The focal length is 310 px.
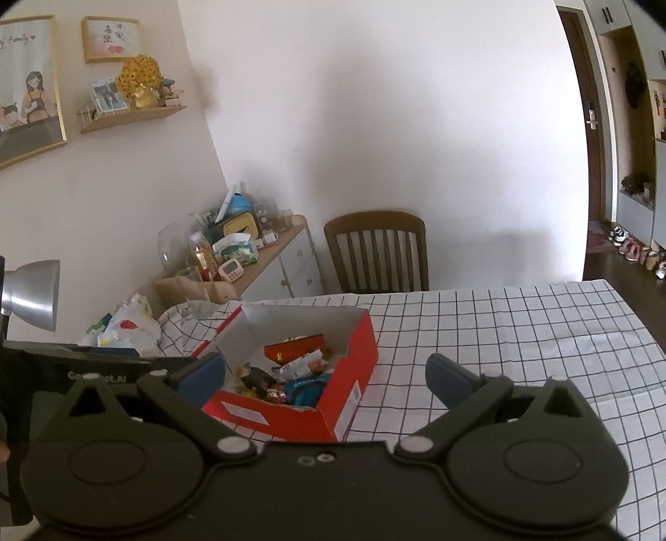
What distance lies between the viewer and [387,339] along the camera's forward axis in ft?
1.853

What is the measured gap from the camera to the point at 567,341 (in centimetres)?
41.1

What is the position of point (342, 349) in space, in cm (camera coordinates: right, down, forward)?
(2.9, 11.8, 55.0)

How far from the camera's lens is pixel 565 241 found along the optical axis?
3.375 ft

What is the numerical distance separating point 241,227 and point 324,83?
0.657 m

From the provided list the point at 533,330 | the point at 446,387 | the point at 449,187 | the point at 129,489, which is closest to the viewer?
the point at 129,489

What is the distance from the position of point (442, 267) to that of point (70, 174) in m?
1.425

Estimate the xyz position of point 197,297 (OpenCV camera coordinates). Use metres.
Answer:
(-0.356, 0.038, 0.801)

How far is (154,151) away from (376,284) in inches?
42.16

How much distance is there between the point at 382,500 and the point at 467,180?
1227mm

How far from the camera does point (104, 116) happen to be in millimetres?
633

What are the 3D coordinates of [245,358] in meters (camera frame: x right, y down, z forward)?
(-0.166, 0.153, 0.608)

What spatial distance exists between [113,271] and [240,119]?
82.6 centimetres

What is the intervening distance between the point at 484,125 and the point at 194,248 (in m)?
1.095

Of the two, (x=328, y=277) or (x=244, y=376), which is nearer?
(x=244, y=376)

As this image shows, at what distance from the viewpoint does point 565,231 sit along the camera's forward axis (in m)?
1.009

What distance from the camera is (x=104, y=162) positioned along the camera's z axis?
75.1cm

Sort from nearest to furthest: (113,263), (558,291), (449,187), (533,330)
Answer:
(533,330), (558,291), (113,263), (449,187)

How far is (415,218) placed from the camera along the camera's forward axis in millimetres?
1082

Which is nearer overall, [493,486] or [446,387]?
[493,486]

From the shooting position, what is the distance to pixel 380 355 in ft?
1.751

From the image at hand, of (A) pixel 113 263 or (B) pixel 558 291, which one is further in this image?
(A) pixel 113 263

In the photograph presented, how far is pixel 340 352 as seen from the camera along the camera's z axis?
0.556 m
